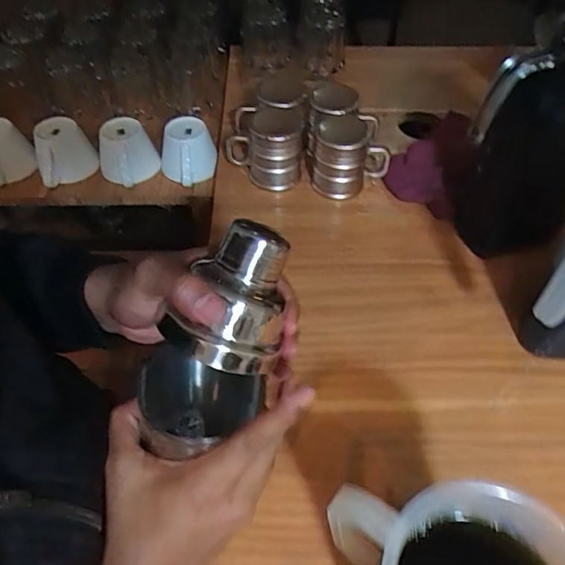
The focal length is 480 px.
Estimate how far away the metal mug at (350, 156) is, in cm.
64.7
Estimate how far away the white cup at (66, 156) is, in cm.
71.6
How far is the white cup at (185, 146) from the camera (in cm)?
71.8
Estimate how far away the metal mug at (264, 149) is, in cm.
65.9
